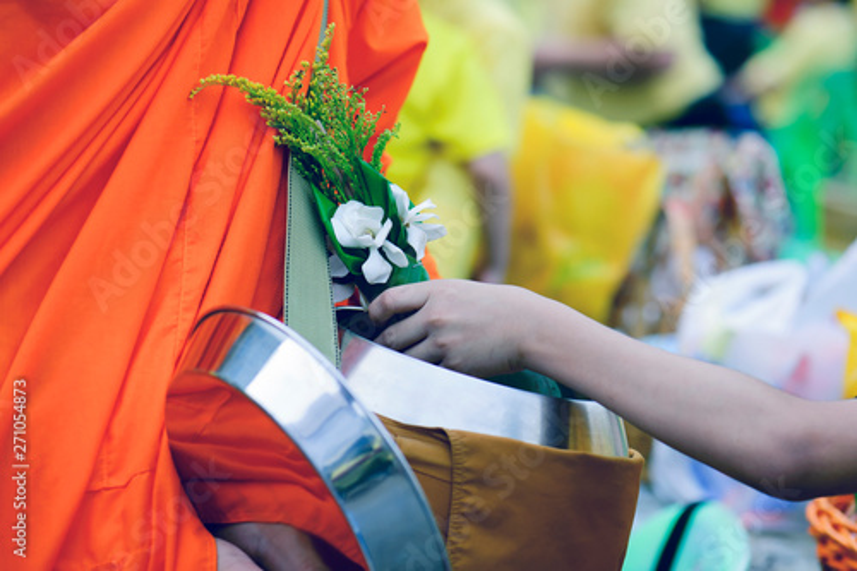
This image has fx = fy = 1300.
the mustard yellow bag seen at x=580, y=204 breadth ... 0.28m
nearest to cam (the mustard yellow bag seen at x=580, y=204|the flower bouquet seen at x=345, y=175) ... The flower bouquet
